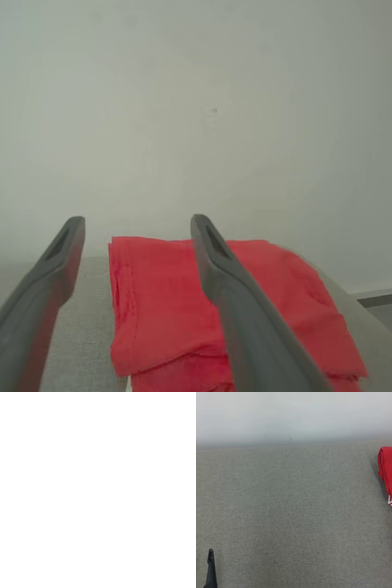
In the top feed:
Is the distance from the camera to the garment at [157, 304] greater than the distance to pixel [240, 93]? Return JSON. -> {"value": false}
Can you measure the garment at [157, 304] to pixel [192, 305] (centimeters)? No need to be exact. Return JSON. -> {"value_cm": 3}
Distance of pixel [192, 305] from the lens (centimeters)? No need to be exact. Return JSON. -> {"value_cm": 24}
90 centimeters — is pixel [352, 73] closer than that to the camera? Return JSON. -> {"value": true}
